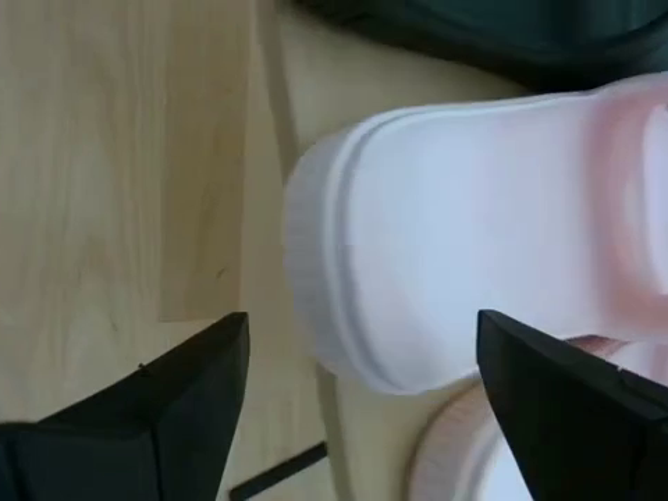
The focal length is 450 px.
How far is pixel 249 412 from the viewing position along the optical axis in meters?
0.285

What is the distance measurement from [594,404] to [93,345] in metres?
0.240

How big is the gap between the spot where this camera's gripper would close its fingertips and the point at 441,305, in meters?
0.032

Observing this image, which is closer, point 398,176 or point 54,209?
point 398,176

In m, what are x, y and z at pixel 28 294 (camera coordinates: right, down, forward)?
(-0.154, 0.022, 0.219)

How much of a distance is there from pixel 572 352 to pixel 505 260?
67 mm

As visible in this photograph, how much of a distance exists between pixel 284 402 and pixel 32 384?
14.7 centimetres

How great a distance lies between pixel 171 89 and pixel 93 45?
0.142 ft

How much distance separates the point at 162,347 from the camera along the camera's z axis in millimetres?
255

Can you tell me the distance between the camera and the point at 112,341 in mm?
240

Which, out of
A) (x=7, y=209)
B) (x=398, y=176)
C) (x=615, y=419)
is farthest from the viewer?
(x=7, y=209)

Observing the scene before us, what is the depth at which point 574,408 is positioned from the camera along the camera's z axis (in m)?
0.072

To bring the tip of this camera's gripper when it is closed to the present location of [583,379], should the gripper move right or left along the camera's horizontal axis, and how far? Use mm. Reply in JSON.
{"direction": "right", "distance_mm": 32}

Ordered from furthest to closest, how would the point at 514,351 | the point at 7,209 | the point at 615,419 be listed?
1. the point at 7,209
2. the point at 514,351
3. the point at 615,419

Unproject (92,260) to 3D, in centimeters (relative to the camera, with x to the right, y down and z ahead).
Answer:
(-12.9, 0.6, 23.4)

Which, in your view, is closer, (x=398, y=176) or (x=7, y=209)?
(x=398, y=176)

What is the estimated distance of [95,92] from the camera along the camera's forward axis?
0.230 m

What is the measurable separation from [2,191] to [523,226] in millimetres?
233

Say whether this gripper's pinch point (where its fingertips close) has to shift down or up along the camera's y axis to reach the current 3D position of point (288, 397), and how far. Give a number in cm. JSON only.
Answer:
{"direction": "down", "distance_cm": 8.0}

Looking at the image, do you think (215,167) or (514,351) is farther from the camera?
(215,167)

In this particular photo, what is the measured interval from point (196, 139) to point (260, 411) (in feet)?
0.575

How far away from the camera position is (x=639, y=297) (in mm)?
161

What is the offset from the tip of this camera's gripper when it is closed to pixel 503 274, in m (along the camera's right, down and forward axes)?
(0.047, -0.011, 0.035)

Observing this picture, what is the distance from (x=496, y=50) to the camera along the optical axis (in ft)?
0.486

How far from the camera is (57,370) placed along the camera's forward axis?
227 millimetres

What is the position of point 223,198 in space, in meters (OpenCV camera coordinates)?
(-0.067, -0.032, 0.270)

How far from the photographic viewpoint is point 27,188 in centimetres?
21.6
